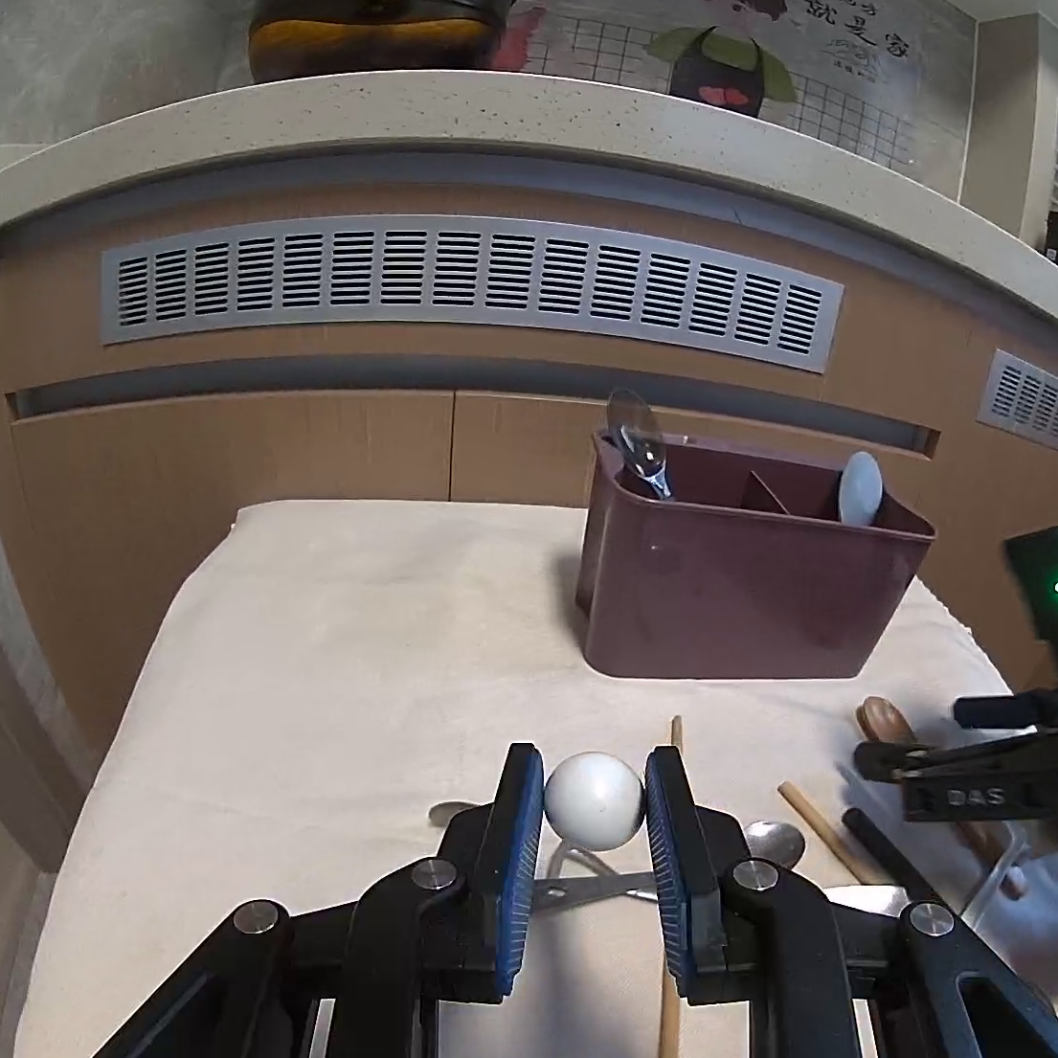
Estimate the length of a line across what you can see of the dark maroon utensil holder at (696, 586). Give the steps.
Physical size ≈ 13.0 cm
Edges: (749, 677), (761, 452)
Size in the image = √((761 − 749)² + (677 − 452)²) = 225 px
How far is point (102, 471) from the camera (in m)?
0.375
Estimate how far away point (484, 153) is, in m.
0.307
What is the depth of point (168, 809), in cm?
19.4
